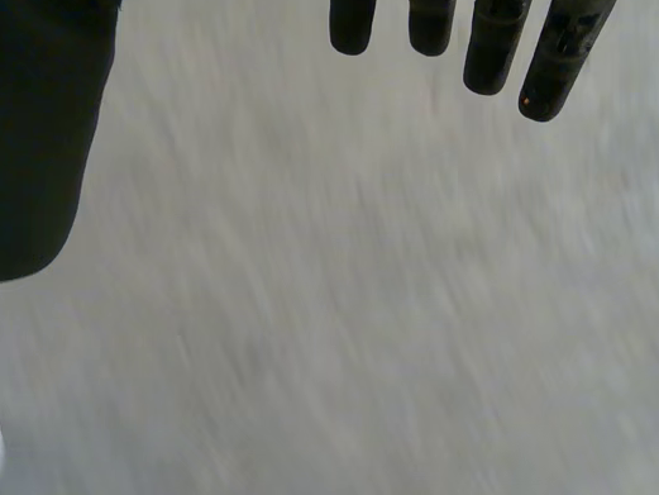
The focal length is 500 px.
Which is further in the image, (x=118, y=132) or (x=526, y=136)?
(x=526, y=136)

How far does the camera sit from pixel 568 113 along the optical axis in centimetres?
62.9

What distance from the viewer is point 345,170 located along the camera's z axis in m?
0.579

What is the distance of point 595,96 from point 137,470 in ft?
2.407

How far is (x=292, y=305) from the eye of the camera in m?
0.599

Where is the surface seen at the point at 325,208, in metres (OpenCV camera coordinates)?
(-0.004, -0.046, 0.583)

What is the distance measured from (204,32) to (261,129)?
0.115 meters

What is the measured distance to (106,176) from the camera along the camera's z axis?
521mm

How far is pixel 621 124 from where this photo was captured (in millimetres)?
649

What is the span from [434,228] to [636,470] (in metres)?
0.533

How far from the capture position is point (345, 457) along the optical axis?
0.659 meters

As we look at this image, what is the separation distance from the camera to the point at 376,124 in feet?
1.886

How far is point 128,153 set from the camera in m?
0.522

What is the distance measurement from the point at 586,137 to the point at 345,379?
441 mm

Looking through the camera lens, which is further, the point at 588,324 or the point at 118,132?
the point at 588,324

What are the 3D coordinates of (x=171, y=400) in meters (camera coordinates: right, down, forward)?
(-0.185, 0.179, 0.590)

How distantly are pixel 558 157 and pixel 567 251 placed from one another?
0.128 m

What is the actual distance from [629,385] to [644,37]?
493 mm

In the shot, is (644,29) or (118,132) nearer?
(118,132)

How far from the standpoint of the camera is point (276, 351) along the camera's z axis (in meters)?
0.606

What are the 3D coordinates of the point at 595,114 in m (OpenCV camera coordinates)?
(0.346, -0.173, 0.637)
